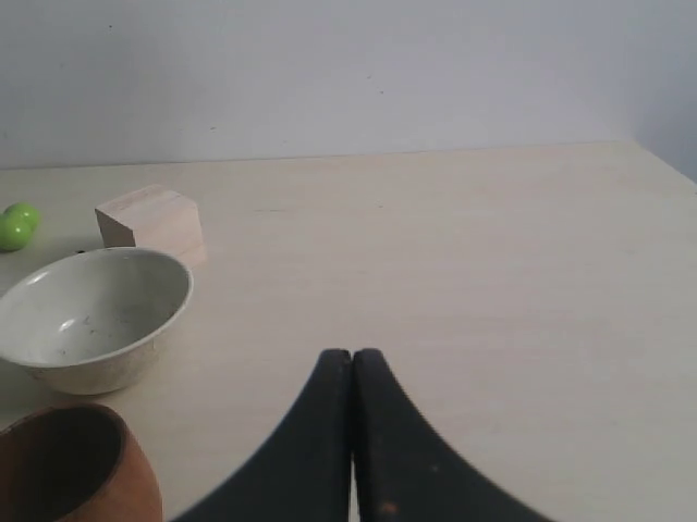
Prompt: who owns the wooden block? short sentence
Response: Can't tell who owns it from a photo.

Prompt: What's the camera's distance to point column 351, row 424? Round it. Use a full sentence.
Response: The range from the camera to point column 351, row 424 is 10 centimeters.

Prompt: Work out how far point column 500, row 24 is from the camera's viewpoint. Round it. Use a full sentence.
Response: The range from the camera to point column 500, row 24 is 61 centimeters.

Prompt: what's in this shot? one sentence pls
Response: A pale wooden tabletop against a plain light wall, with a white bowl, a reddish-brown open container, a light wood block and something round and bright green on the left, and dark gripper fingers at the bottom.

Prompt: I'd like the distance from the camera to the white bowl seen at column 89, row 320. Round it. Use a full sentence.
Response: The camera is separated from the white bowl seen at column 89, row 320 by 40 centimeters.

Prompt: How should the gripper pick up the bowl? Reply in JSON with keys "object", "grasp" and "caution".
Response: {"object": "white bowl", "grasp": "pinch the rim with one finger inside and one outside, then lift slowly and keep it level", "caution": "the surface looks smooth and may be breakable, so use gentle force and avoid bumping the things next to it"}

